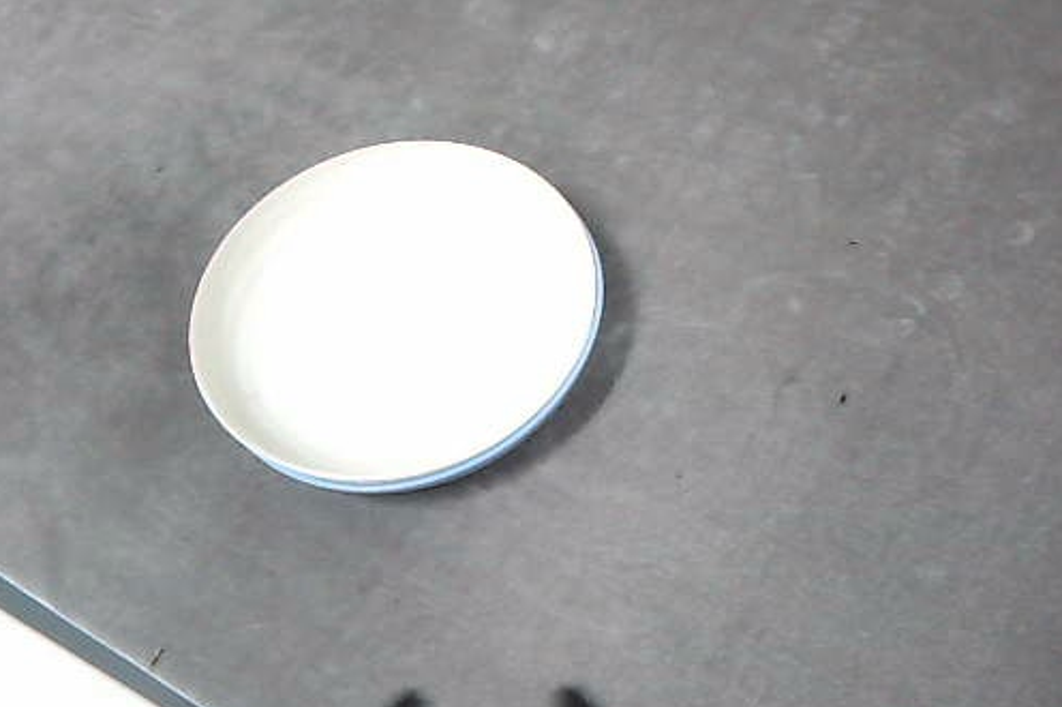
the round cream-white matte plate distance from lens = 49.3 cm
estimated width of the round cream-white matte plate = 19.6 cm
